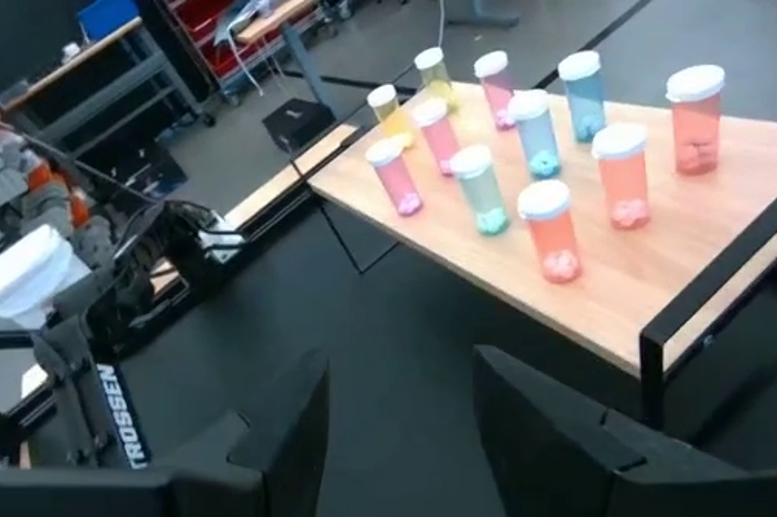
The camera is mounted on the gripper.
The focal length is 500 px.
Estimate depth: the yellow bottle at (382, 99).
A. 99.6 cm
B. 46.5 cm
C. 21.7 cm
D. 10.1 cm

B.

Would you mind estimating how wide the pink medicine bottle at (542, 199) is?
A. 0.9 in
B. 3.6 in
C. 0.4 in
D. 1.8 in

A.

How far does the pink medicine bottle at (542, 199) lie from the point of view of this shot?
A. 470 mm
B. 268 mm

B.

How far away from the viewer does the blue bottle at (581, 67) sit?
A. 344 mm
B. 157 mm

A.

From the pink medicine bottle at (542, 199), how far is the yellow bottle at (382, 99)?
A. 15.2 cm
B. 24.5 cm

B.

